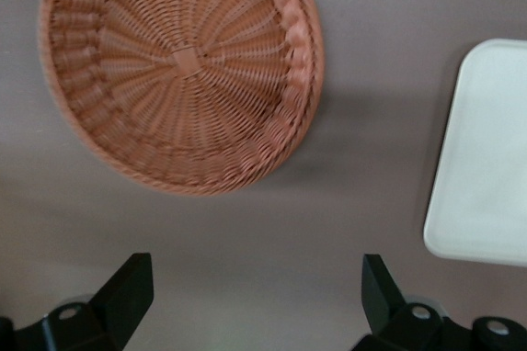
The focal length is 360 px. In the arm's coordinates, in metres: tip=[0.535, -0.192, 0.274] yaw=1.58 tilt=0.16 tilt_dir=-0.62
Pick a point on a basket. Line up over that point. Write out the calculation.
Basket: pixel (180, 40)
Going straight down, the gripper lands at: (292, 135)
Error right in the picture ≈ -0.125 m
Error up in the picture ≈ 0.095 m
Picture right, in the arm's axes = (cos(yaw), sin(yaw)) = (cos(1.58), sin(1.58)) = (-0.009, 1.000)
Picture up, in the arm's axes = (-sin(yaw), cos(yaw)) = (-1.000, -0.009)
Move = error right × picture right + error up × picture up = -0.125 × (-0.009, 1.000) + 0.095 × (-1.000, -0.009) = (-0.094, -0.126) m
Goal = tip + move = (0.535, -0.192) + (-0.094, -0.126) = (0.441, -0.318) m
Length of the move = √((-0.094)² + (-0.126)²) = 0.157 m
Already lined up (within 0.02 m)? 0.157 ≥ 0.02, so no
